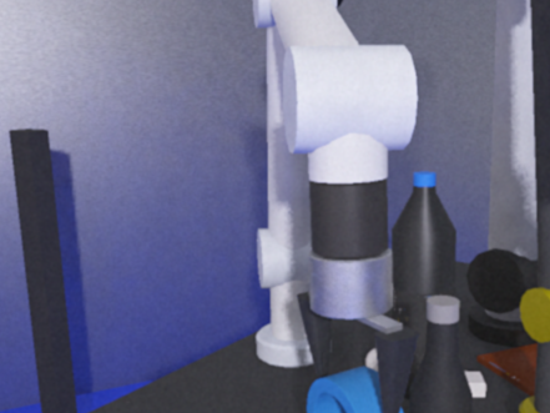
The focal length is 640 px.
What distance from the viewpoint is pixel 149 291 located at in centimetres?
287.8

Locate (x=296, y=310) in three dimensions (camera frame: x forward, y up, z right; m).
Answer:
(0.997, -0.161, 0.033)

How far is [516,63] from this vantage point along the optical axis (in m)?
0.970

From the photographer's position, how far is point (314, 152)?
55.7 cm

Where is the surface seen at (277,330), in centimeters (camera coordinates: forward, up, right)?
(101.5, -19.6, 0.4)

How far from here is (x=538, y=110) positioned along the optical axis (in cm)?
71.1

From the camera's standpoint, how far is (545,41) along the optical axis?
2.278 feet

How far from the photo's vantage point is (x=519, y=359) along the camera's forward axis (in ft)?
3.136

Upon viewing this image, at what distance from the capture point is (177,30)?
2.736 metres

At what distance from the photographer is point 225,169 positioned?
2909mm

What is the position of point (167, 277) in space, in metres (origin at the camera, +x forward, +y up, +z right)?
(2.898, -0.317, -0.476)

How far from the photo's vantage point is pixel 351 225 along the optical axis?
1.802 ft
